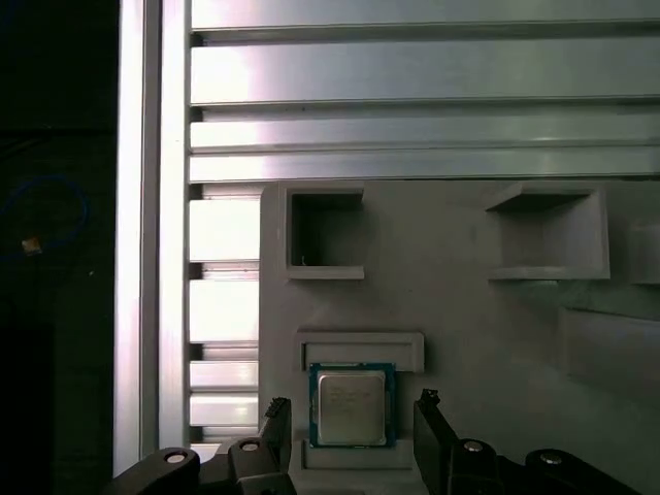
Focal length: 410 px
which nearer the point at <465, 469> or the cpu at <352, 405>: the point at <465, 469>
the bench at <413, 71> observed depth: 20.7 cm
distance from camera to the grey fixture plate at <464, 320>: 19.3 cm
distance camera to the point at <110, 361>: 105.4 cm
the point at <371, 138> range from camera: 20.7 cm
the point at <612, 74> depth (from camera): 20.4 cm
range to the point at <90, 52>: 110.6 cm
